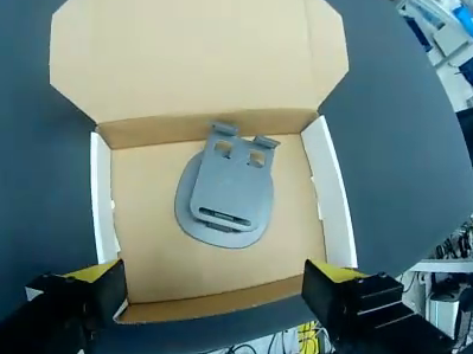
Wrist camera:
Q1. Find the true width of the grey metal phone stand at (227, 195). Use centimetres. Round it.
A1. 8 cm

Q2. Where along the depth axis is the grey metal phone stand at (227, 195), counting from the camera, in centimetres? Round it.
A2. 21 cm

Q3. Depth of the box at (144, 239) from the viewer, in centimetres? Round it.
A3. 20 cm

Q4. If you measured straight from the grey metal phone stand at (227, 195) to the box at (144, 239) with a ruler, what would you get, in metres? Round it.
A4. 0.08 m

